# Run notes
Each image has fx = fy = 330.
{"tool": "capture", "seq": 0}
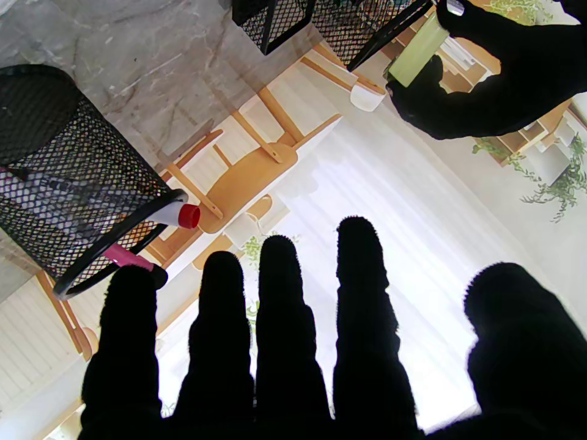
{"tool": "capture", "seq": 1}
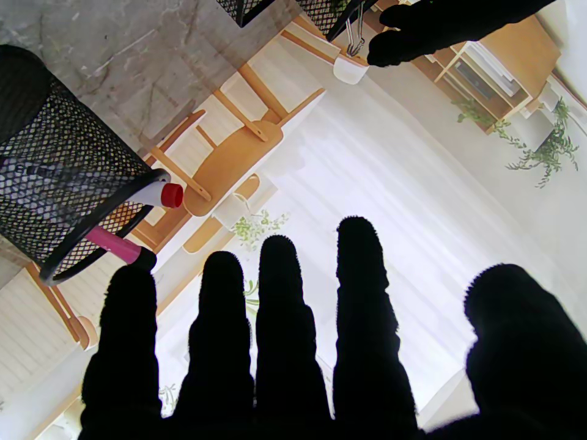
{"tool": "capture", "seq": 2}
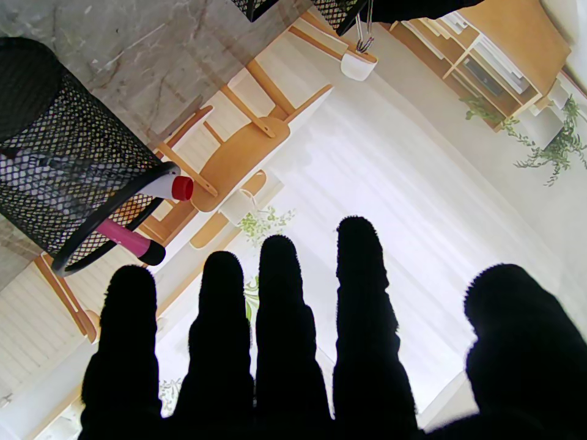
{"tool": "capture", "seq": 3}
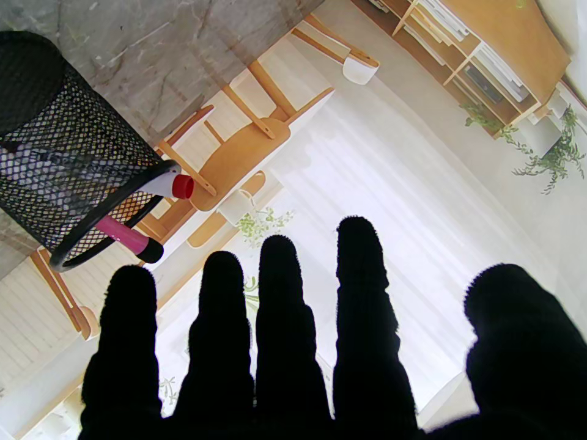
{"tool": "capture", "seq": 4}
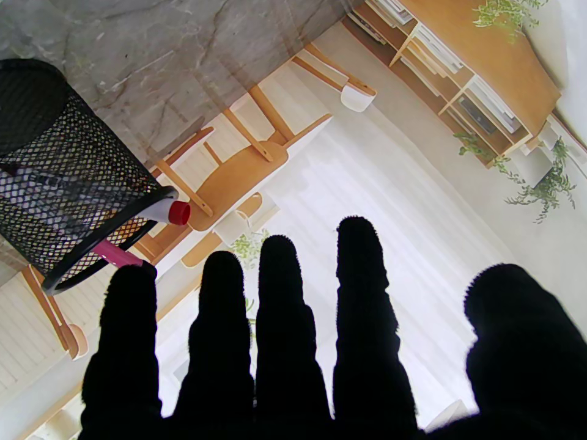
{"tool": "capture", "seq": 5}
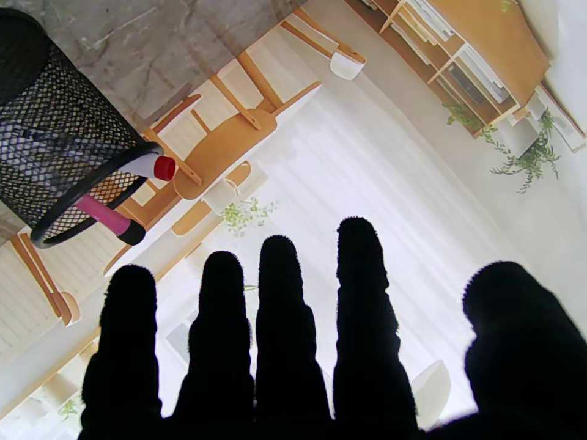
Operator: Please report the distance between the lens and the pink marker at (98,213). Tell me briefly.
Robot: Roughly 22.3 cm from the viewpoint.
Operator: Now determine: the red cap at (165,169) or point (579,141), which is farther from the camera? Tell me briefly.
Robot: Farther: point (579,141)
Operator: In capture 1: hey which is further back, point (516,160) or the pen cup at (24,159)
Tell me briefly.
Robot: I think point (516,160).
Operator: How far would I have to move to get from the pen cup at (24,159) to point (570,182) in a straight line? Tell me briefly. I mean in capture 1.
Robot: Looks like 68.2 cm.
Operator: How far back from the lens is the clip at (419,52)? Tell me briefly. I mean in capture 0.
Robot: The camera is 24.8 cm from the clip at (419,52).
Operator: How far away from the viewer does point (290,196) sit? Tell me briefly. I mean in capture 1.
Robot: Around 47.4 cm.
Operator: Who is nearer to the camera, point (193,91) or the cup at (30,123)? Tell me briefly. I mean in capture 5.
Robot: The cup at (30,123) sits closer.
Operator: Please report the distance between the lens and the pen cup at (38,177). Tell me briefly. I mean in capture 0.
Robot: Roughly 18.0 cm.
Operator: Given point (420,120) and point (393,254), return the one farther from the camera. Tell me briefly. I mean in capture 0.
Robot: Point (393,254) is further.
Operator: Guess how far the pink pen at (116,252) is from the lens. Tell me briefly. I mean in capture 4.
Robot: The depth is 22.1 cm.
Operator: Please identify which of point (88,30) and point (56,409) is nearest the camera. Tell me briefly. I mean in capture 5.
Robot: Looks like point (88,30).
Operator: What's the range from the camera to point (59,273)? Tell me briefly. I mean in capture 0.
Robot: Somewhere near 16.5 cm.
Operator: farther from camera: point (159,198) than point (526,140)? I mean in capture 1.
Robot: no
